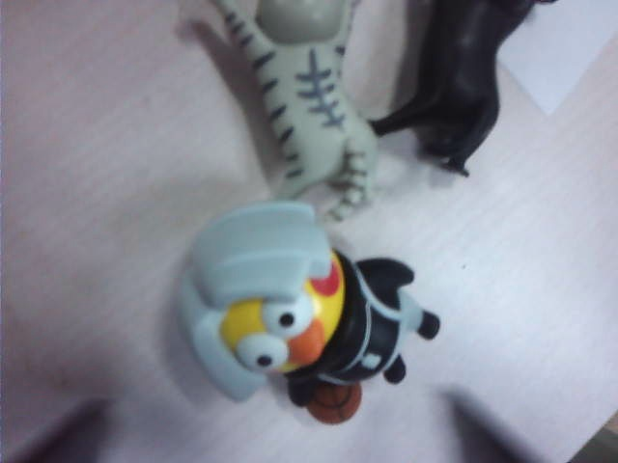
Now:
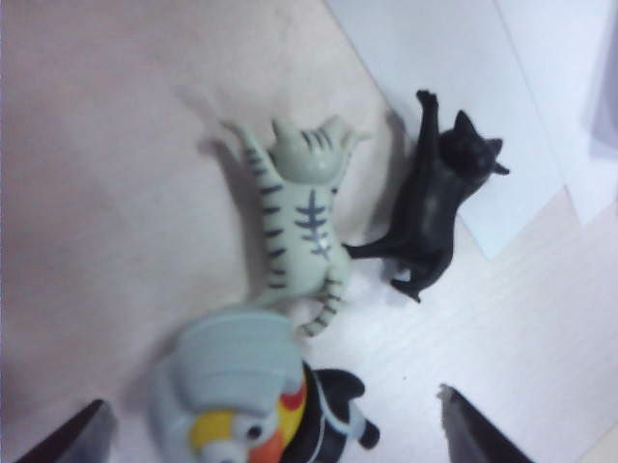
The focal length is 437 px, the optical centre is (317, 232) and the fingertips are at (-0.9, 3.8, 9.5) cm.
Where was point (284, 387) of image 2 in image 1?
[311, 268]
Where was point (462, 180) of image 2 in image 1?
[498, 10]
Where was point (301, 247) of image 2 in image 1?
[310, 121]
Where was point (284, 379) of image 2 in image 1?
[309, 260]
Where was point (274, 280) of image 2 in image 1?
[288, 168]
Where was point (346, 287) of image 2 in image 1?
[375, 168]
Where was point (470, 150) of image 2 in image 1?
out of view
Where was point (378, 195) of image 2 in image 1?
[399, 58]
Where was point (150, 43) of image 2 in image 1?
out of view
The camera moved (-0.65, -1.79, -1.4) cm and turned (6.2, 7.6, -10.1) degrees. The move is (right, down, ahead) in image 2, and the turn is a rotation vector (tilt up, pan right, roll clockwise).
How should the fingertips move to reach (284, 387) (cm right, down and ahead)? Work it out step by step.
In image 1: (311, 268)
Lens distortion: small
Corrected for the turn = (311, 268) rotated by (-6.2, -7.6, 10.1) degrees = (242, 310)
Disparity in y = 310 − 387 = -77 px
Pixels from centre = 310 − 232 = 78 px
Depth = (focal length × move down − pixels from centre × move ahead) ÷ disparity = (437 × (-1.79) − 78 × (-1.4)) ÷ (-77) = (-782.23 − (-109.2)) ÷ (-77) = -673.03 ÷ (-77) = 8.7 cm
Right of the camera = (x − centre x) × depth ÷ focal length = (284 − 317) × 8.7 ÷ 437 = -0.7 cm
Down from the camera = (y − centre y) × depth ÷ focal length = (387 − 232) × 8.7 ÷ 437 = 3.1 cm
From the fingertips = (right, down, depth) − fingertips = (-0.7, 3.1, 8.7) − (-0.9, 3.8, 9.5) = (0.2, -0.7, -0.8) cm
Between the fingers? yes
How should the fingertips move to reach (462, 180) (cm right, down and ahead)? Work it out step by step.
In image 1: (498, 10)
Lens distortion: small
Corrected for the turn = (498, 10) rotated by (-6.2, -7.6, 10.1) degrees = (456, 102)
Disparity in y = 102 − 180 = -78 px
Pixels from centre = 102 − 232 = -130 px
Depth = (focal length × move down − pixels from centre × move ahead) ÷ disparity = (437 × (-1.79) − (-130) × (-1.4)) ÷ (-78) = (-782.23 − 182) ÷ (-78) = -964.23 ÷ (-78) = 12.4 cm
Right of the camera = (x − centre x) × depth ÷ focal length = (462 − 317) × 12.4 ÷ 437 = 4.1 cm
Down from the camera = (y − centre y) × depth ÷ focal length = (180 − 232) × 12.4 ÷ 437 = -1.5 cm
From the fingertips = (right, down, depth) − fingertips = (4.1, -1.5, 12.4) − (-0.9, 3.8, 9.5) = (5.0, -5.3, 2.9) cm
Between the fingers? no
